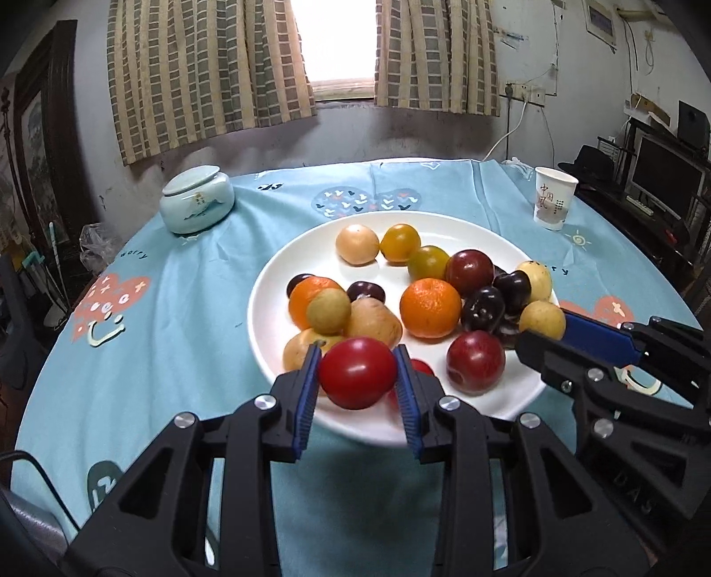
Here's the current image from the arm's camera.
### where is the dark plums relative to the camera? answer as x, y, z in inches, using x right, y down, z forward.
(3.4, 0.8, 6.6)

